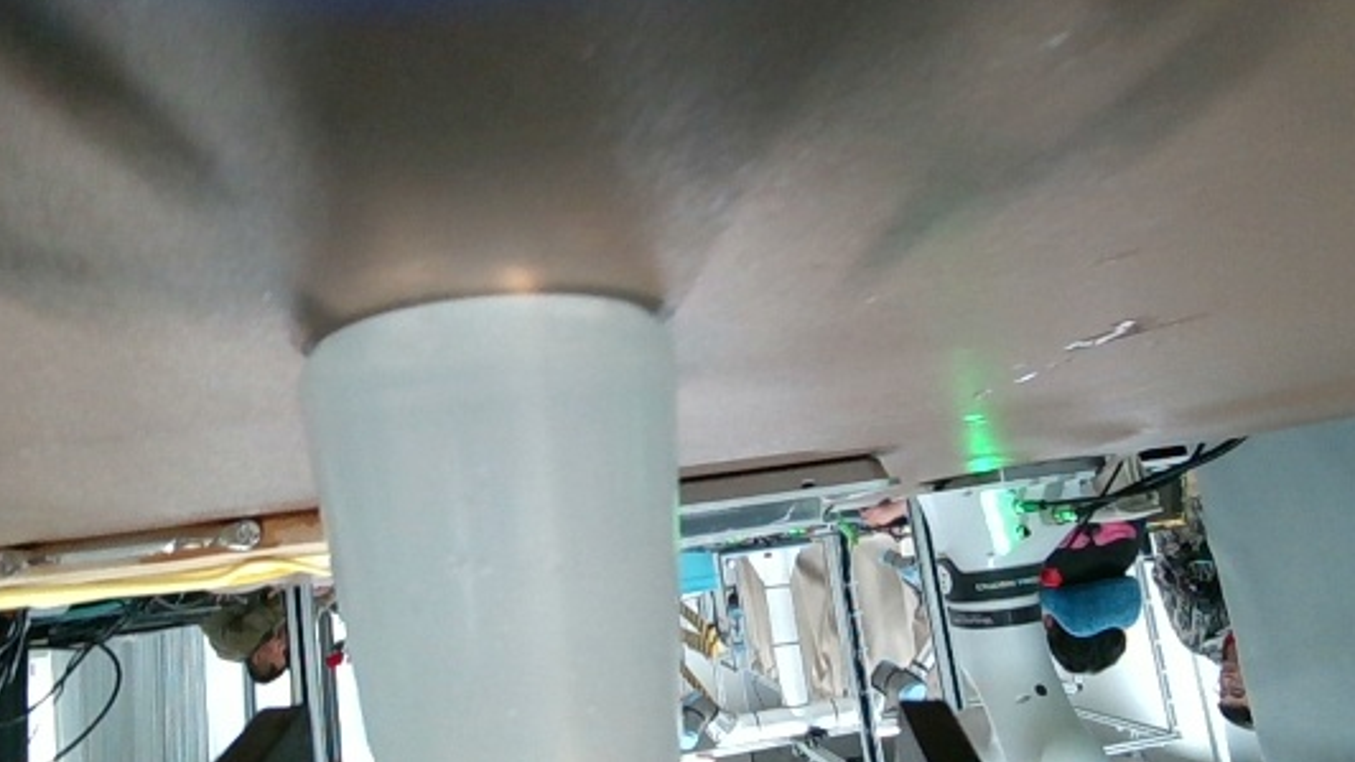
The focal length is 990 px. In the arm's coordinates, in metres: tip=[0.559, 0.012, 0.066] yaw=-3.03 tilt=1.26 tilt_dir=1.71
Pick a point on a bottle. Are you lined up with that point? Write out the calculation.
Bottle: pixel (503, 605)
Going straight down, the gripper lands at: (567, 306)
Error right in the image ≈ -0.014 m
Error up in the image ≈ 0.011 m (measured in the arm's xy plane; from this camera angle, the point appears below the landing spot)
Image right, in the arm's axes = (cos(yaw), sin(yaw)) = (cos(-3.03), sin(-3.03)) = (-0.994, -0.111)
Image up, in the arm's axes = (-sin(yaw), cos(yaw)) = (0.111, -0.994)
Move = error right × image right + error up × image up = -0.014 × (-0.994, -0.111) + 0.011 × (0.111, -0.994) = (0.015, -0.009) m
Target = tip + move = (0.559, 0.012) + (0.015, -0.009) = (0.574, 0.003) m
Distance to move = √(0.015² + (-0.009)²) = 0.017 m
Lined up (within 0.02 m)? 0.017 < 0.02, so yes
